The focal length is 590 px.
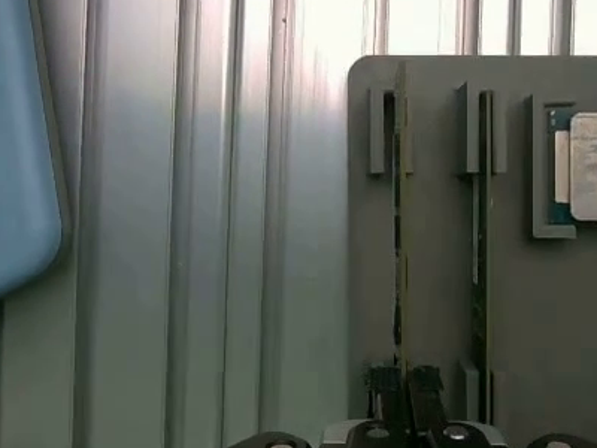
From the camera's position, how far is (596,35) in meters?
0.234

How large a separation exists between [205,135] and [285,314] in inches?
3.28

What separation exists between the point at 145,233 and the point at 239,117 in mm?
63

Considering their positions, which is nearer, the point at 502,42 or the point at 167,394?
the point at 502,42

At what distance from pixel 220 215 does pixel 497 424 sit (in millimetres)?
141

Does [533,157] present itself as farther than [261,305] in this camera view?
No

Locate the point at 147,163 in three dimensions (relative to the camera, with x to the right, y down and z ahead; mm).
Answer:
(-64, -26, 257)

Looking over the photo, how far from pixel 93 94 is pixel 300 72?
0.293 feet

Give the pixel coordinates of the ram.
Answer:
[400, 226]

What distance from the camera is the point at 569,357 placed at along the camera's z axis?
23.6 centimetres

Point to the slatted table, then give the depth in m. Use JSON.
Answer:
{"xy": [185, 196], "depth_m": 0.258}

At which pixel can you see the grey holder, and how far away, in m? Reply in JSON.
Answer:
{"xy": [560, 332], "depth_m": 0.236}

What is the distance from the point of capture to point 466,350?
0.240 m

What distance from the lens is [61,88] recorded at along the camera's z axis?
259mm

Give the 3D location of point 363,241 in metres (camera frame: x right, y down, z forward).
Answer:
(0.027, 0.007, 0.244)

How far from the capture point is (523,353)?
0.238m

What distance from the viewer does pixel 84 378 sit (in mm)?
265

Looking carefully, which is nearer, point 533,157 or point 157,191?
point 533,157

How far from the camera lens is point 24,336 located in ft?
0.874

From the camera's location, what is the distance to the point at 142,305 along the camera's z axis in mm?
260
